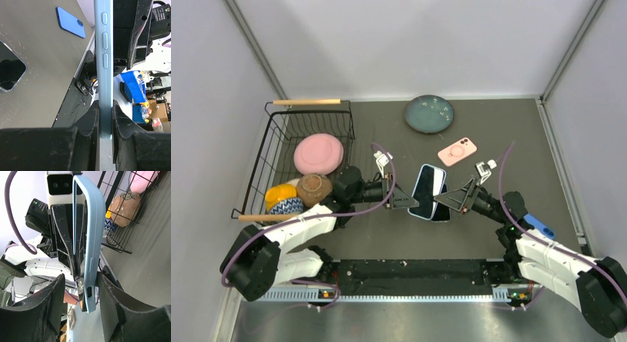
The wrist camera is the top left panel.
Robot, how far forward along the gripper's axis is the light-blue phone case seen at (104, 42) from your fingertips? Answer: 6 mm
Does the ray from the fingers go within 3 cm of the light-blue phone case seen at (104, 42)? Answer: No
